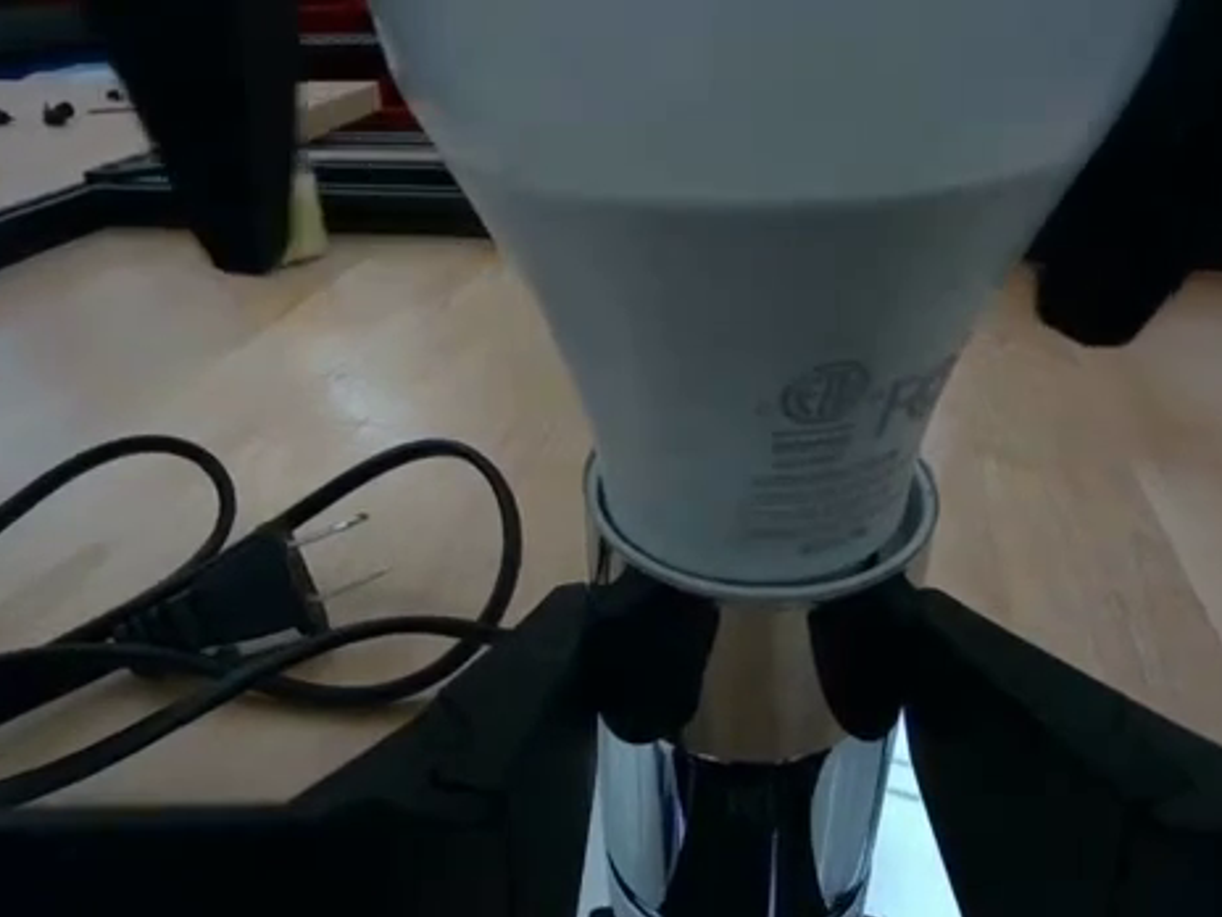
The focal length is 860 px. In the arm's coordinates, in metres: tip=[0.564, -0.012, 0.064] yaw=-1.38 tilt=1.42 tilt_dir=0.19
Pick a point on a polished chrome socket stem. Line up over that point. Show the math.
Polished chrome socket stem: pixel (746, 786)
Going straight down, the gripper lands at: (732, 901)
Gap right in the picture ≈ -0.002 m
Gap up in the picture ≈ -0.019 m, ignoring height (the point only appears above the landing spot because of the viewpoint)
Picture right, in the arm's axes = (cos(yaw), sin(yaw)) = (cos(-1.38), sin(-1.38)) = (0.190, -0.982)
Picture up, in the arm's axes = (-sin(yaw), cos(yaw)) = (0.982, 0.190)
Move = gap right · picture right + gap up · picture up = -0.002 · (0.190, -0.982) + (-0.019) · (0.982, 0.190) = (-0.019, -0.002) m
Target = tip + move = (0.564, -0.012) + (-0.019, -0.002) = (0.545, -0.014) m
Distance to move = √((-0.019)² + (-0.002)²) = 0.019 m
Lined up before the move (within 0.02 m)? 0.019 < 0.02, so yes
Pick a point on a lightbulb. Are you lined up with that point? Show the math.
Lightbulb: pixel (778, 312)
Going straight down, the gripper lands at: (732, 901)
Gap right in the picture ≈ -0.003 m
Gap up in the picture ≈ -0.030 m, ignoring height (the point only appears above the landing spot because of the viewpoint)
Picture right, in the arm's axes = (cos(yaw), sin(yaw)) = (cos(-1.38), sin(-1.38)) = (0.190, -0.982)
Picture up, in the arm's axes = (-sin(yaw), cos(yaw)) = (0.982, 0.190)
Move = gap right · picture right + gap up · picture up = -0.003 · (0.190, -0.982) + (-0.030) · (0.982, 0.190) = (-0.030, -0.003) m
Target = tip + move = (0.564, -0.012) + (-0.030, -0.003) = (0.534, -0.015) m
Distance to move = √((-0.030)² + (-0.003)²) = 0.030 m
Lined up (within 0.02 m)? 0.030 ≥ 0.02, so no
